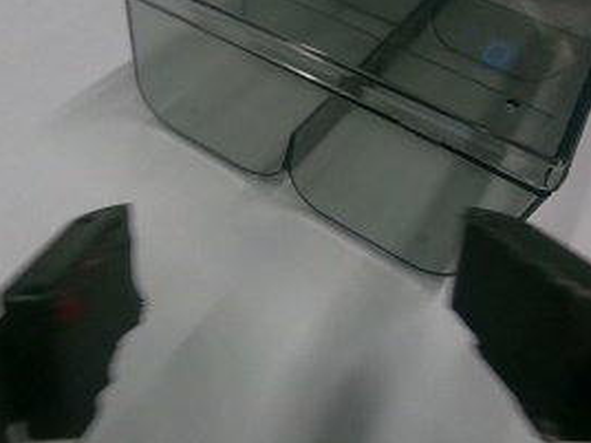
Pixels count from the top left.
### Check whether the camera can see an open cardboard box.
Nope

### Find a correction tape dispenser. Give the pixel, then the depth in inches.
No correction tape dispenser in view, so I can't say.

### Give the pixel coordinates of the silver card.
I don't see any silver card in this image.

